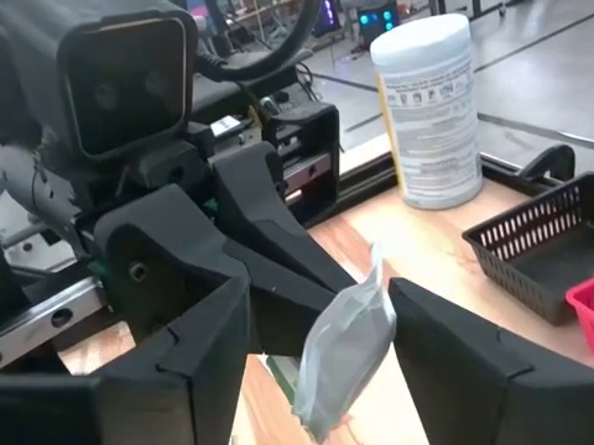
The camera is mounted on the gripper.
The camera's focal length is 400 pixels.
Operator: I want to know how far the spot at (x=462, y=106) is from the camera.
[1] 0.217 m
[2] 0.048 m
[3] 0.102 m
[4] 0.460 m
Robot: [4]
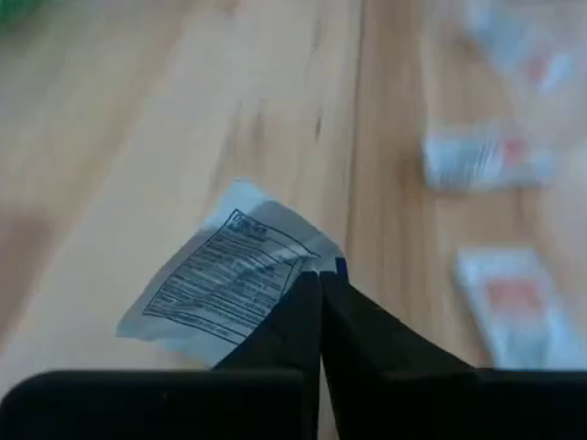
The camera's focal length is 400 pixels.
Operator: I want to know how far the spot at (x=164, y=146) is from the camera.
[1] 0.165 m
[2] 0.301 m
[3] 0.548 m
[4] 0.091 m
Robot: [1]
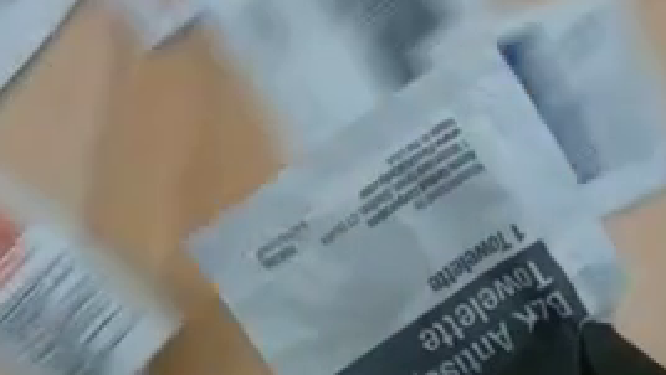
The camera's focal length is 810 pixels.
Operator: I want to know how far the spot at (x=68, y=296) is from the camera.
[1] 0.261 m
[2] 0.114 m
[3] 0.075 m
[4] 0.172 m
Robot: [4]
